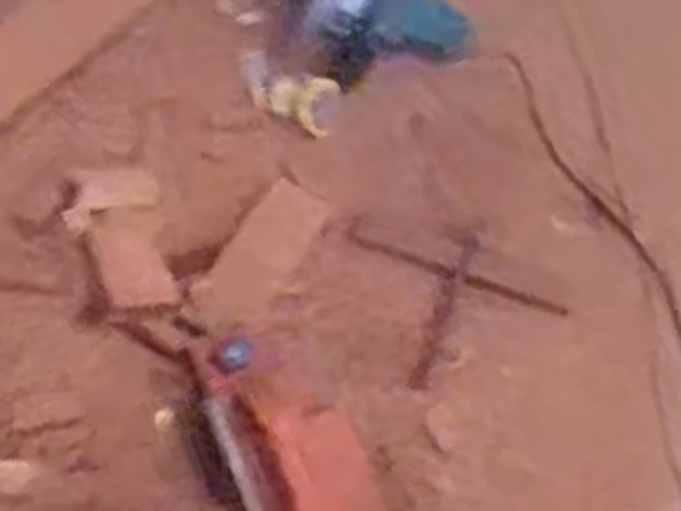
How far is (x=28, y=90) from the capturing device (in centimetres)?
170.7

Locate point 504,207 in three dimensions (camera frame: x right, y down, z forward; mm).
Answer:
(210, -61, 1703)

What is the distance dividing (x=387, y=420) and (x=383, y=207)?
303 mm

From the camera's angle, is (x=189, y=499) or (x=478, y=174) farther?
(x=478, y=174)

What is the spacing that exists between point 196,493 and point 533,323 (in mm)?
457

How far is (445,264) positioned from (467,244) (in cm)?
4.6

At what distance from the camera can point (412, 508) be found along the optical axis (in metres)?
1.474

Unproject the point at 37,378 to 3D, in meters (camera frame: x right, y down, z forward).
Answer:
(-0.332, 0.134, 1.484)

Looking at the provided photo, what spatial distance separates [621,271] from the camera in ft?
5.429

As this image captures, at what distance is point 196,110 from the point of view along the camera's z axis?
1740 mm

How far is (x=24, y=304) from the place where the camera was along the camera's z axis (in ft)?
5.234

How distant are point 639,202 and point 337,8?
462 millimetres

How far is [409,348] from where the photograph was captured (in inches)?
61.93

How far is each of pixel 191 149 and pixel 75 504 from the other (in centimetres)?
50.9

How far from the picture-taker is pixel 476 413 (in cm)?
155.2

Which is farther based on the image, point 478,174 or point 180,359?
point 478,174

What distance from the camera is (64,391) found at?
1.496 metres

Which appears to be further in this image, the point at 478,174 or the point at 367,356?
the point at 478,174

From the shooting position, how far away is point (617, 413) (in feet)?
5.136

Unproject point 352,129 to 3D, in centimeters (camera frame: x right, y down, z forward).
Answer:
(1.6, -16.4, 172.7)

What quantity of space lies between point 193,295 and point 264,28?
0.389 m
